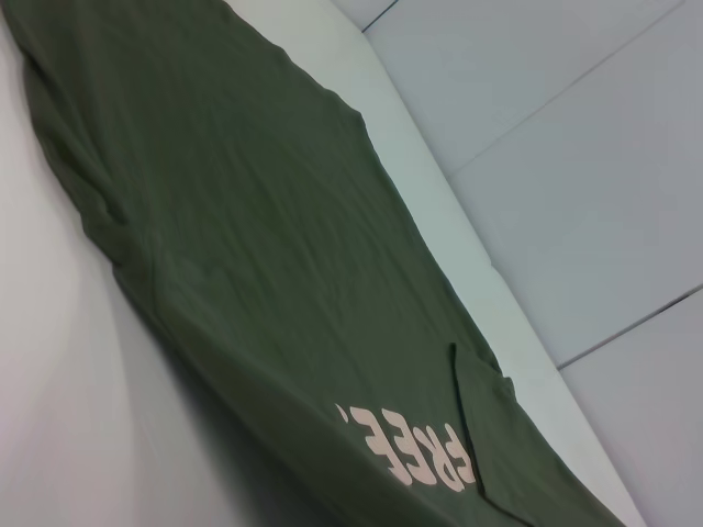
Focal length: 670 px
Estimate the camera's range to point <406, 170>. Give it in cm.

It's roughly 96.7 cm from the lens.

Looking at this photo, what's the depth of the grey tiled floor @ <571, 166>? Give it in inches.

Roughly 42.0 in.

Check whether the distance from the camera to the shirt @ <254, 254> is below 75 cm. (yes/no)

Yes

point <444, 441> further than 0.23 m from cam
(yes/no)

Yes

